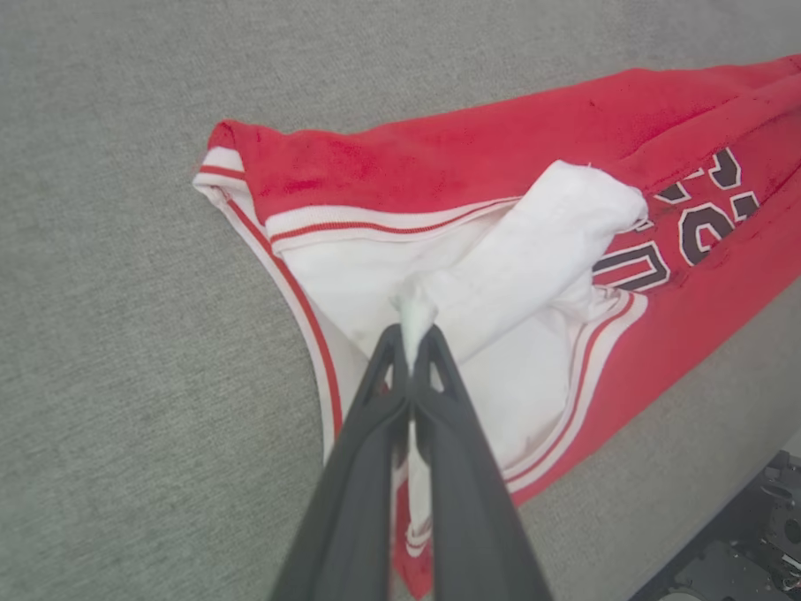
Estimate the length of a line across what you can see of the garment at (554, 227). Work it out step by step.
True span ≈ 20.3 cm
Endpoints: (536, 94), (586, 456)
Span in pixels = sqrt((586 - 536)^2 + (456 - 94)^2) = 365 px
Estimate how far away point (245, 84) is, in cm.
22.3
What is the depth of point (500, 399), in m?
0.189
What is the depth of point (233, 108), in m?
0.216
